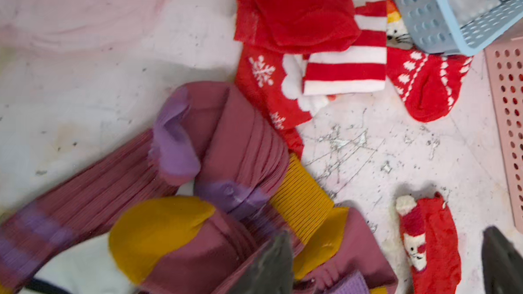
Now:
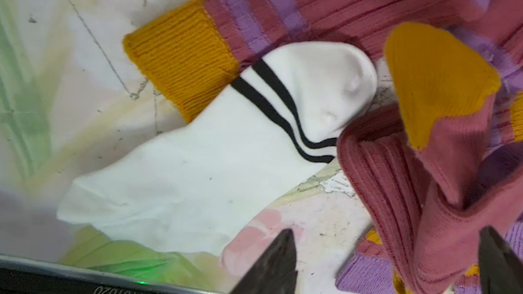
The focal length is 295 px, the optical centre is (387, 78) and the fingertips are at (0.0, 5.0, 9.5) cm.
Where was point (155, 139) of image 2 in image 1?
out of view
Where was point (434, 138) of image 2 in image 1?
[160, 270]
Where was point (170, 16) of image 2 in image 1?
out of view
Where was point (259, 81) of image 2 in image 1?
out of view
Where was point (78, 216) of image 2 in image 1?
out of view
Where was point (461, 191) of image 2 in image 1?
out of view
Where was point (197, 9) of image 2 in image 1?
out of view
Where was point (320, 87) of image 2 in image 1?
[94, 274]
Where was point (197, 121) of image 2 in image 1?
out of view
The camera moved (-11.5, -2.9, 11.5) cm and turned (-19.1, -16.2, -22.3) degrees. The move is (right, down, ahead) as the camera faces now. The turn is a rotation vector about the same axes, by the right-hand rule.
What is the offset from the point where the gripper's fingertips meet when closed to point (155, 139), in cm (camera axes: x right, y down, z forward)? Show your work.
In image 1: out of view, so can't triangulate
Depth by eye ≈ 15.9 cm
Right of the camera ≈ -12.5 cm
Down from the camera ≈ 3.1 cm
Offset = (right, down, depth) - fingertips = (-12.5, 3.1, 15.9) - (0.0, 5.0, 9.5) = (-12.5, -1.9, 6.4) cm
Would closing now pinch that exact spot? no
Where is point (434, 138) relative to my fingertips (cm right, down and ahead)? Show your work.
In image 1: (160, 270)
Lens distortion: small
Without the rotation = (160, 270) rotated by (19.1, 16.2, 22.3) degrees = (260, 75)
Shift in x = 260 - 434 = -174 px
Pixels from centre = 260 - 387 = -127 px
Depth = (focal length · move right - pixels from centre · move ahead) / shift = (295 · (-11.5) - (-127) · 11.5) / (-174) = (-3392.5 - (-1460.5)) / (-174) = -1932 / (-174) = 11.1 cm
Right of the camera ≈ 1.8 cm
Down from the camera ≈ 2.1 cm
Offset = (right, down, depth) - fingertips = (1.8, 2.1, 11.1) - (0.0, 5.0, 9.5) = (1.8, -2.9, 1.6) cm
Would closing now pinch that exact spot? no
